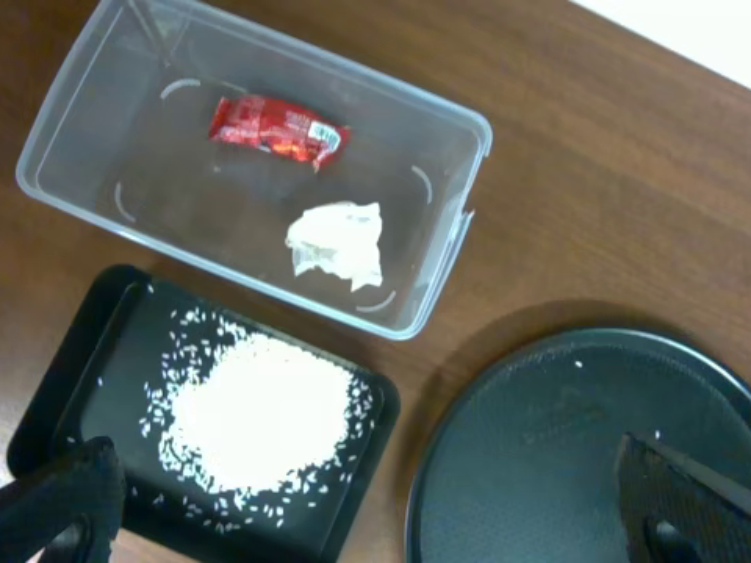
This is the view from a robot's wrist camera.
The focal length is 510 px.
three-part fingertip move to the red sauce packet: left by 10.2 centimetres / up by 0.2 centimetres / forward by 39.0 centimetres
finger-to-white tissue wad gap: 34.8 centimetres
